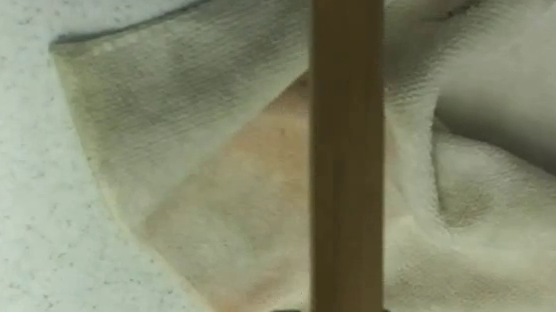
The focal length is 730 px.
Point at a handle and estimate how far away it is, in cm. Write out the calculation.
Pixel: (345, 155)
Edge pixels: (310, 199), (383, 198)
Span in pixels = sqrt((383 - 310)**2 + (199 - 198)**2) = 73 px
True span ~ 1.4 cm
Depth = focal length * true span / span in pixels = 730 * 1.4 / 73 = 14.0 cm
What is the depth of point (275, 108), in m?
0.283
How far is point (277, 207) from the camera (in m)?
0.312
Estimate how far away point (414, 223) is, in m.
0.325
